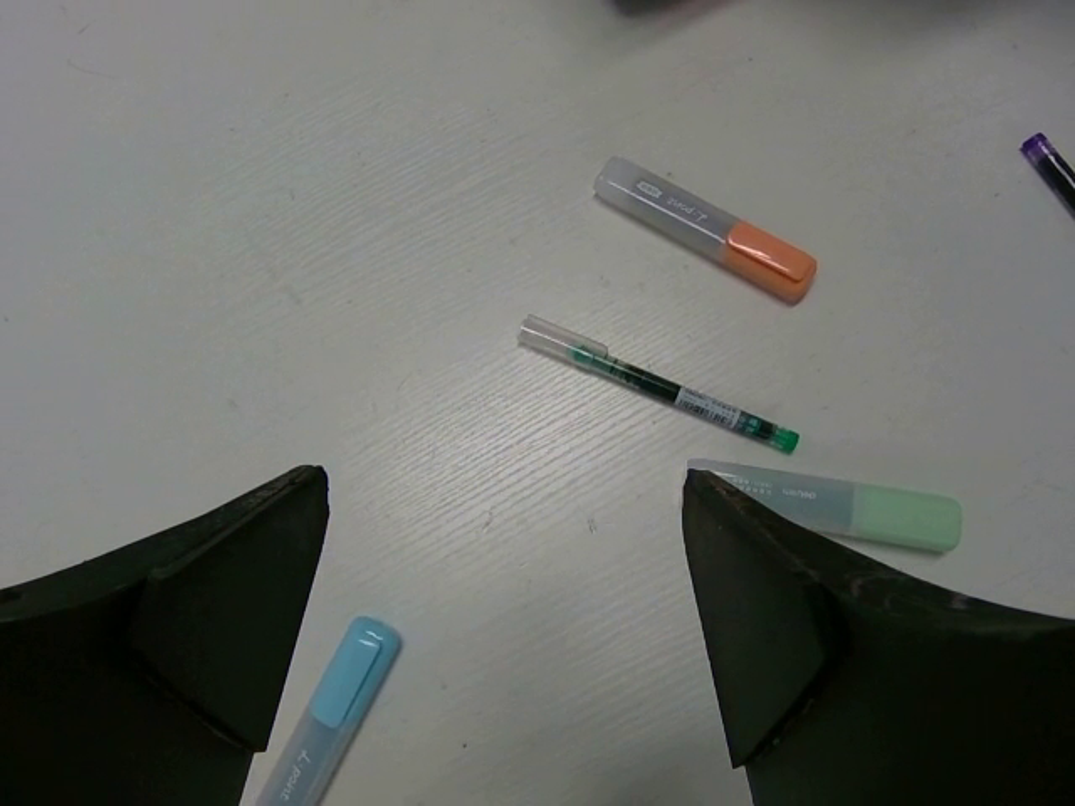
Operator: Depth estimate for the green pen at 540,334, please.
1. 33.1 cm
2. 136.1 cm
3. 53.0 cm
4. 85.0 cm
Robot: 1. 33.1 cm
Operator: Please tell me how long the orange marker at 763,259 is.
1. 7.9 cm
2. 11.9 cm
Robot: 2. 11.9 cm
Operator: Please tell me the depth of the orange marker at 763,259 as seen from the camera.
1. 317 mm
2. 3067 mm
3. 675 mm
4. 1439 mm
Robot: 1. 317 mm
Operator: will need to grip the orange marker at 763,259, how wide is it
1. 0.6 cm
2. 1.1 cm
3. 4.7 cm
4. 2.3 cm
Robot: 4. 2.3 cm
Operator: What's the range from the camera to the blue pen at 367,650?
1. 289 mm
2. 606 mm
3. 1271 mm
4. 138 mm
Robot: 1. 289 mm
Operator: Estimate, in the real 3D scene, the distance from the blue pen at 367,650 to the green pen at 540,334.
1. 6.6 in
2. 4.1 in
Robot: 1. 6.6 in
